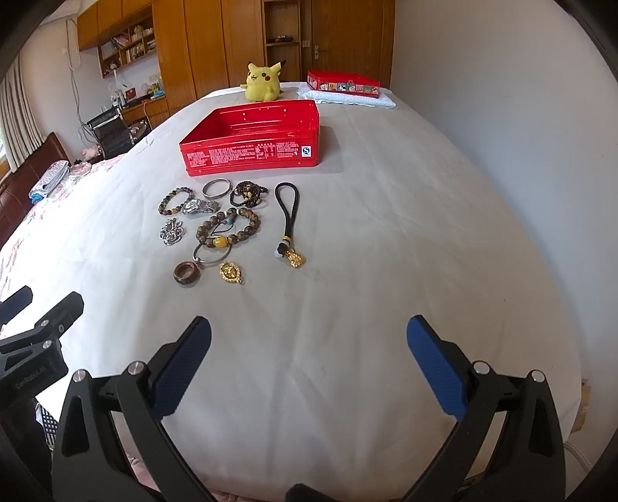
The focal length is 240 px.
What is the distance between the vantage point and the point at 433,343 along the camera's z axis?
80 mm

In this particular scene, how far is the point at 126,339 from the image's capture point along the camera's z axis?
0.18m

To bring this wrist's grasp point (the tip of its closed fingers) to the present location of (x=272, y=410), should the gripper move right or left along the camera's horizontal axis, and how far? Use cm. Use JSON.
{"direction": "left", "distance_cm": 3.0}

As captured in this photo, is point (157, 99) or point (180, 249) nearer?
point (180, 249)

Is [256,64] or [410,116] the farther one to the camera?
[256,64]

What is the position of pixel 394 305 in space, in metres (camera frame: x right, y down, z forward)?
(0.084, 0.052, 0.217)

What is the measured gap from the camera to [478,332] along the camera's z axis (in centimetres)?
19.1

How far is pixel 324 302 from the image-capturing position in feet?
0.73

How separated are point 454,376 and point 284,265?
0.21 metres

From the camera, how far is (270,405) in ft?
0.52

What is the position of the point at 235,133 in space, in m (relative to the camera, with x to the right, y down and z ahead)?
(-0.185, -0.298, 0.515)

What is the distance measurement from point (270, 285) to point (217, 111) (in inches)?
19.60

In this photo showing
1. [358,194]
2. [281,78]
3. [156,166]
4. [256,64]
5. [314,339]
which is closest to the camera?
[314,339]

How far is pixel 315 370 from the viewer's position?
0.587ft

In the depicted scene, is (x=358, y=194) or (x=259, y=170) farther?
(x=259, y=170)

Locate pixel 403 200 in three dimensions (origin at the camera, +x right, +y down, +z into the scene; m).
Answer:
(0.139, -0.077, 0.326)

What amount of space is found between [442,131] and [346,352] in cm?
172.5

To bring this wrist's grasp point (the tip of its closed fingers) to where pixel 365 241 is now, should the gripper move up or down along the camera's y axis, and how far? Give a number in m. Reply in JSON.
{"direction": "up", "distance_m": 0.050}

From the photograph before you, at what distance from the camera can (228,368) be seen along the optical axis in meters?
0.18

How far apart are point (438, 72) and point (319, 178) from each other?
1.71 metres

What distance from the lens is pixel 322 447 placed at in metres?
0.14

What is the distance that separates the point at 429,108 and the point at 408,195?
171.0cm

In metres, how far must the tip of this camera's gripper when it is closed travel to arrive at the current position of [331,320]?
0.09

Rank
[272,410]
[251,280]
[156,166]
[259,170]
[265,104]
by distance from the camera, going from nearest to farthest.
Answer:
[272,410], [251,280], [259,170], [156,166], [265,104]

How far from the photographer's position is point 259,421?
14.9cm

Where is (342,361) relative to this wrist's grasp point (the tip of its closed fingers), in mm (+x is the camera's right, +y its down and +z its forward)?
(27, 55, 55)

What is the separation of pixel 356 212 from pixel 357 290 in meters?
0.12
